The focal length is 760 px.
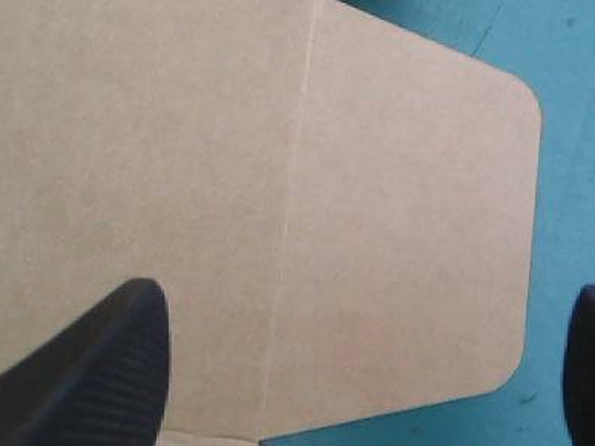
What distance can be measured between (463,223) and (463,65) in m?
0.069

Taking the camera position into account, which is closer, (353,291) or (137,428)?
(137,428)

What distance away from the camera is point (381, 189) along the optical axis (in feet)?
1.036

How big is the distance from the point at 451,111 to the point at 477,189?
1.40 inches

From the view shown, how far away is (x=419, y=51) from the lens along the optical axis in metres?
0.323

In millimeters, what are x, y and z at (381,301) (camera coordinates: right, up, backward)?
(34, -31, -309)

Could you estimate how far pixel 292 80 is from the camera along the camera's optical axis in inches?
12.88

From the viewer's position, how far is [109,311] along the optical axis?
0.357ft

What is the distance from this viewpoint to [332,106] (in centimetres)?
32.3

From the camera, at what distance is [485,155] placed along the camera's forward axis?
31.2 centimetres

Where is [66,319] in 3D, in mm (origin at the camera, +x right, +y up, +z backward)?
(-93, -38, -324)

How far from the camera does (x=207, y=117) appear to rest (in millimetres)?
329

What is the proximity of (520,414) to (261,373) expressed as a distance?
0.102m

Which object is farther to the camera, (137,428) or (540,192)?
(540,192)

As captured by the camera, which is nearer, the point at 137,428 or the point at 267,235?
the point at 137,428

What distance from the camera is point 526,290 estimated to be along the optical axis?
30.3 centimetres

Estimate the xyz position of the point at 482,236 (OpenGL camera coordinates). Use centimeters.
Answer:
(7.6, -0.6, -30.8)

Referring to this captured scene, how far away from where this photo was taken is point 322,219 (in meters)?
0.317

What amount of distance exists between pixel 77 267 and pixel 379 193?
128mm

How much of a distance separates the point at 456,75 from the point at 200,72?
0.112m

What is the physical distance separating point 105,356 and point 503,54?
26.3cm
